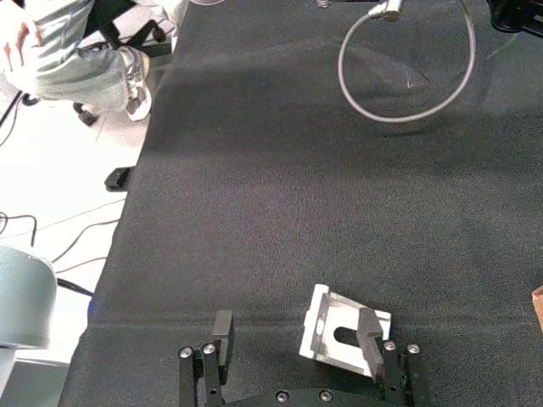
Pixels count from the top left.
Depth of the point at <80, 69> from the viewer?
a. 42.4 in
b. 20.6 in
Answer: a
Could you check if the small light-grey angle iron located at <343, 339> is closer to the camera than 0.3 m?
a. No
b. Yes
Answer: b
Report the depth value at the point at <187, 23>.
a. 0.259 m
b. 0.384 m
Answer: b
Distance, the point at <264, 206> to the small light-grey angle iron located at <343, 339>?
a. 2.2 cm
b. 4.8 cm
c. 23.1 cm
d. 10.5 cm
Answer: d
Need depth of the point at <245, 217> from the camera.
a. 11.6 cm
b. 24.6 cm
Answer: b
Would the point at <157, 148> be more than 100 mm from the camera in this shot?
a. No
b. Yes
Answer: b
